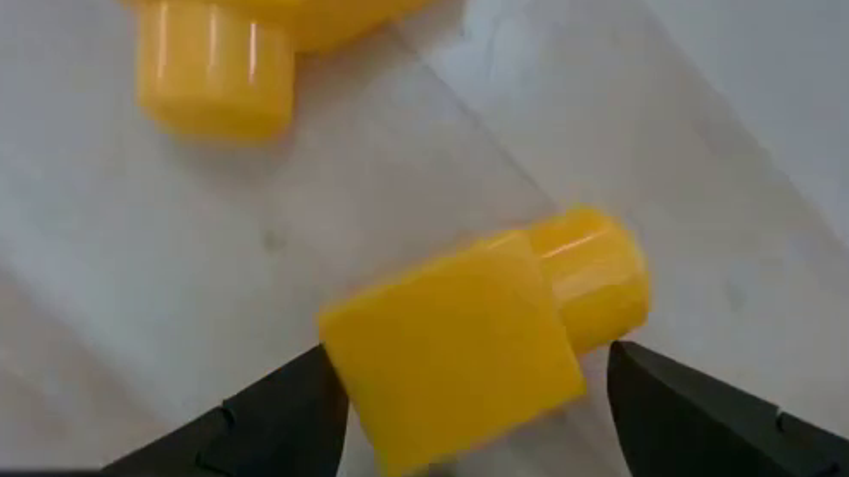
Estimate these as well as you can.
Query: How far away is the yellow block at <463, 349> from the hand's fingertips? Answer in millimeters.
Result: roughly 18 mm
